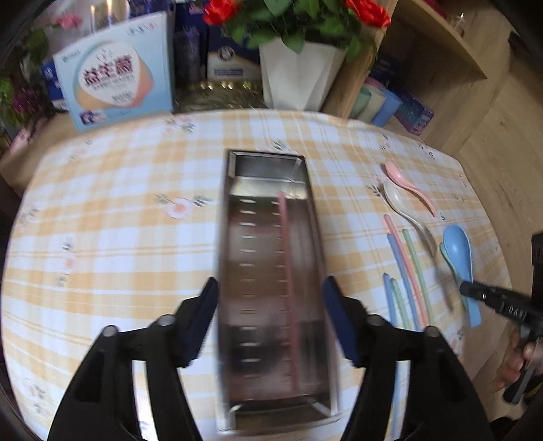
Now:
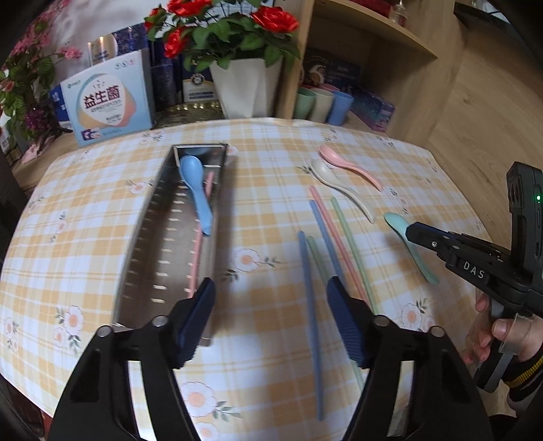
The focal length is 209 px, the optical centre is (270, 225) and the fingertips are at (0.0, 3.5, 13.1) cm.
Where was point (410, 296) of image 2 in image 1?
[455, 326]
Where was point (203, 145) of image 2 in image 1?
[264, 150]
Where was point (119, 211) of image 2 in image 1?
[159, 247]
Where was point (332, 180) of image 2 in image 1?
[401, 206]
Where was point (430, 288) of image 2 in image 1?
[467, 318]
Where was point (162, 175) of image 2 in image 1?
[224, 195]
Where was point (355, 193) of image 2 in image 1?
[420, 222]
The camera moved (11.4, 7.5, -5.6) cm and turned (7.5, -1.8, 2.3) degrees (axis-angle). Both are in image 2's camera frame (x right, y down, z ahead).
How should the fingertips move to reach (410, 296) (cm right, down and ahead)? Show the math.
Same point in image 1: (455, 326)
Lens distortion: too large to triangulate
Depth ≈ 22.5 cm
Right of the camera ≈ 19.1 cm
Down from the camera ≈ 9.6 cm
Offset = (right, down, depth) − fingertips = (19.1, 9.6, 22.5) − (0.0, 3.5, 13.1) = (19.1, 6.1, 9.4) cm
Between the fingers? no
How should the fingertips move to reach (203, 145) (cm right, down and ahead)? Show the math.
Same point in image 1: (264, 150)
Lens distortion: too large to triangulate
Depth ≈ 30.6 cm
Right of the camera ≈ -10.7 cm
Down from the camera ≈ -12.9 cm
Offset = (right, down, depth) − fingertips = (-10.7, -12.9, 30.6) − (0.0, 3.5, 13.1) = (-10.7, -16.4, 17.5) cm
Between the fingers? no
